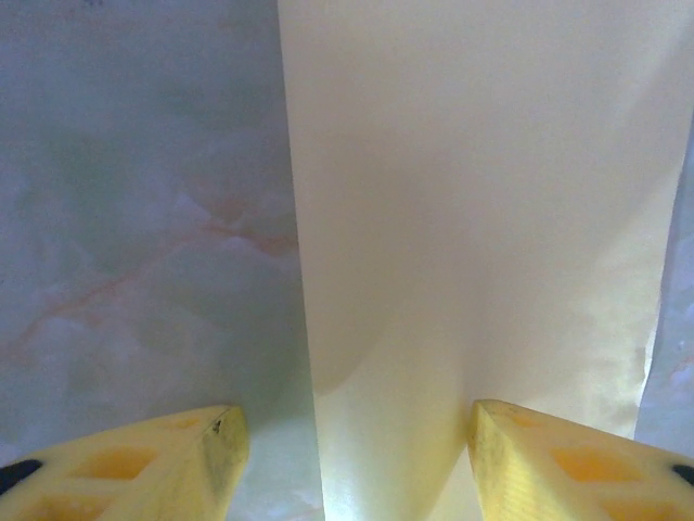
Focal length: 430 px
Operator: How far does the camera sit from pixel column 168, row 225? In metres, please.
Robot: 0.076 metres
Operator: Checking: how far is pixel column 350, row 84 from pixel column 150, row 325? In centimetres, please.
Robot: 5.8 centimetres
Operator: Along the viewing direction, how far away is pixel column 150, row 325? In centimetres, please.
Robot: 8.0 centimetres
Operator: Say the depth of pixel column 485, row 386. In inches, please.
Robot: 4.0 inches
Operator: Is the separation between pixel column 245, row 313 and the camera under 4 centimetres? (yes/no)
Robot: no
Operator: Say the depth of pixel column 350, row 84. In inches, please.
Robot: 3.0 inches
